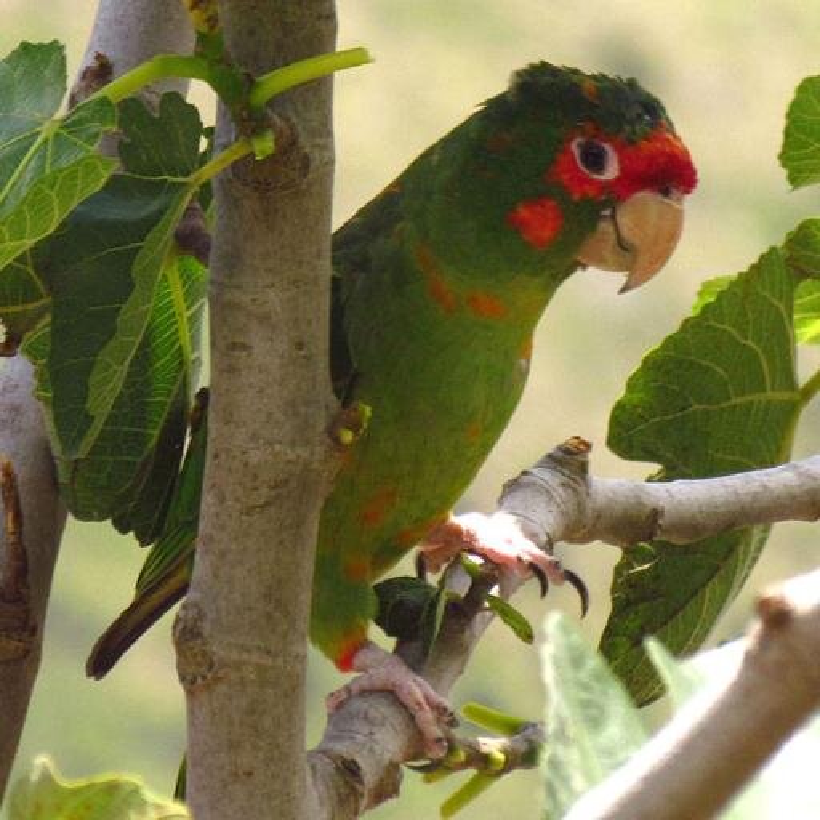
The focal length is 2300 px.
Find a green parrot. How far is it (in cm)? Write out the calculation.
Location: (454, 337)
Endpoints: (103, 673), (607, 77)
Size in pixels = √((607 − 103)² + (673 − 77)²) = 781 px
Real size ≈ 24.3 cm
Distance = focal length × real size ÷ size in pixels = 2300 × 24.3 ÷ 781 = 71.6 cm
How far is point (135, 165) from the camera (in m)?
0.53
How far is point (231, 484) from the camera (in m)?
0.49
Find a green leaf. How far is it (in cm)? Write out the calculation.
Location: (703, 436)
Endpoints: (636, 699), (771, 250)
Size in pixels = √((771 − 636)² + (699 − 250)²) = 469 px
Real size ≈ 14.1 cm
Distance = focal length × real size ÷ size in pixels = 2300 × 14.1 ÷ 469 = 69.1 cm
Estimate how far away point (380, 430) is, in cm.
69.4
